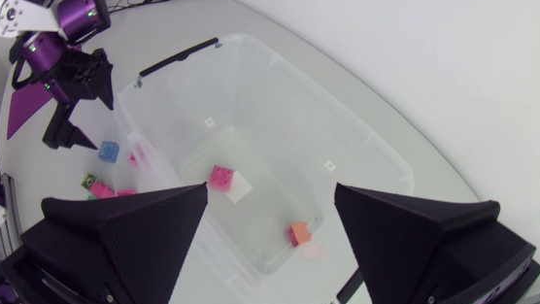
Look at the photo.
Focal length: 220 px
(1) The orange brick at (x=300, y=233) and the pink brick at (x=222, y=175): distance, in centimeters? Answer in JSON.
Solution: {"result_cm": 14.4}
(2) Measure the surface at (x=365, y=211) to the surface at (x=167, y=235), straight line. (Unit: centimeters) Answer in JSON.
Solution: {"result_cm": 7.5}
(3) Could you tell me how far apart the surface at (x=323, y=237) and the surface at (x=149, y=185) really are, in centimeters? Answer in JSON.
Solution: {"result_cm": 29.1}
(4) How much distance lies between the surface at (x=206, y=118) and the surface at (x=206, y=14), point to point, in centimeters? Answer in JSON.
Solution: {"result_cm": 48.5}
